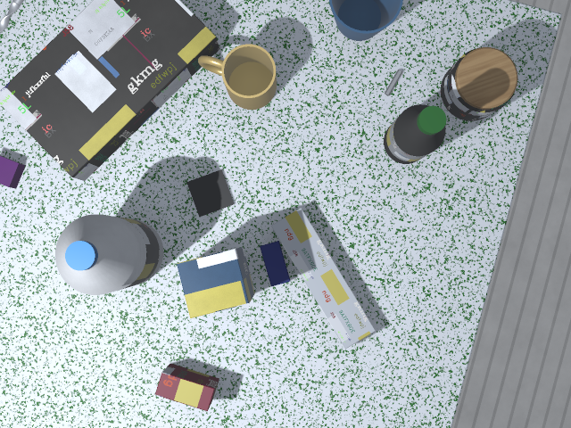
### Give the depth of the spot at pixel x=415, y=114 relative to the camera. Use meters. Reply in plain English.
The depth is 1.10 metres.

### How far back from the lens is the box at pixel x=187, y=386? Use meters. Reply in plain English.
Roughly 1.17 metres from the viewpoint.

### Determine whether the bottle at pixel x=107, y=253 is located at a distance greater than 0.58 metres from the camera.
Yes.

